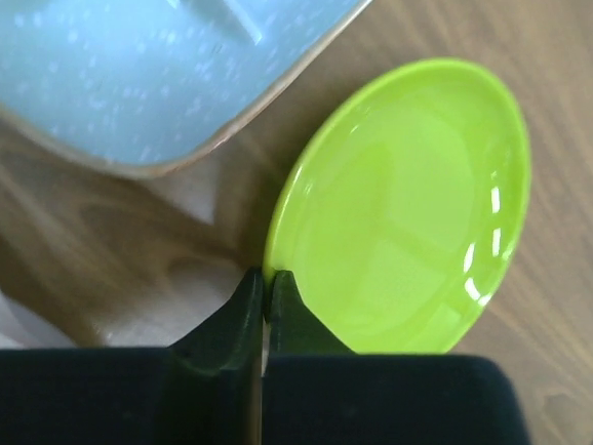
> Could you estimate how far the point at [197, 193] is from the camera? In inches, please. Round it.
6
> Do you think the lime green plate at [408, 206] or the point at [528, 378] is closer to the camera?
lime green plate at [408, 206]
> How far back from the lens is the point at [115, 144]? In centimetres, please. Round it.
12
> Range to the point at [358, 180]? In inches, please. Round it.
7
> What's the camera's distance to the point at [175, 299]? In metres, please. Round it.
0.16
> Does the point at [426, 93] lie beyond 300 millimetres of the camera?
Nope
